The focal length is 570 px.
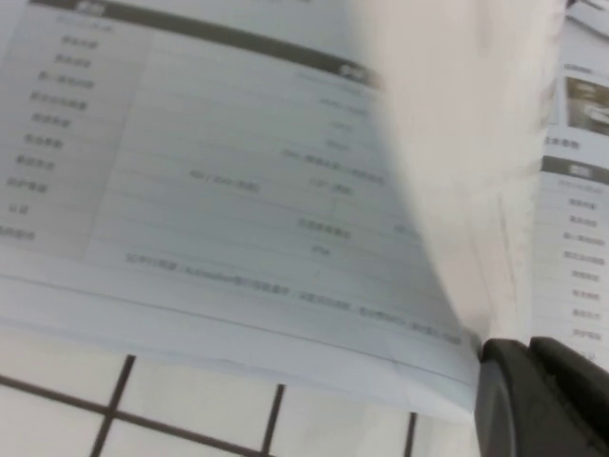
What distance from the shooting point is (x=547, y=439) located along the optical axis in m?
0.08

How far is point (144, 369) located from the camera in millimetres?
193

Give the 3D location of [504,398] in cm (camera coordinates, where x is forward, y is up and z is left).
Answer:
(9.3, -2.6, -3.3)

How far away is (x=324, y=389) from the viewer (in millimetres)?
203

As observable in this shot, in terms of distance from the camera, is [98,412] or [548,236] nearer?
[98,412]

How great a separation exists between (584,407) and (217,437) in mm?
134

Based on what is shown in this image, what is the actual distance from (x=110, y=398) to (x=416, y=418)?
109mm

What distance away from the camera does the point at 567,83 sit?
0.29m

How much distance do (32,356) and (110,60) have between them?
113 mm

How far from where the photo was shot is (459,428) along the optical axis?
0.22 metres

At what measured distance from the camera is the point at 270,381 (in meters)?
0.20

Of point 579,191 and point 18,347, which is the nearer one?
point 18,347

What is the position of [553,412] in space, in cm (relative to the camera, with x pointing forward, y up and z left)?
(8.2, -2.5, -3.6)

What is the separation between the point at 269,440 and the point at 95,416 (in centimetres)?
5.8

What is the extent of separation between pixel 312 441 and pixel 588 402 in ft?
0.42

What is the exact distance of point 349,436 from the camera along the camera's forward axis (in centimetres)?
20.7

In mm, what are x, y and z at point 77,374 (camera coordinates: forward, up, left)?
(187, -45, 72)

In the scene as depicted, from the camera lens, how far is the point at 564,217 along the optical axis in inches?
10.25

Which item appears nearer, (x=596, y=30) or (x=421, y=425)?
(x=421, y=425)

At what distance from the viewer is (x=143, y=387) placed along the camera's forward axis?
191mm

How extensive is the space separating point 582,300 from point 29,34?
247 mm
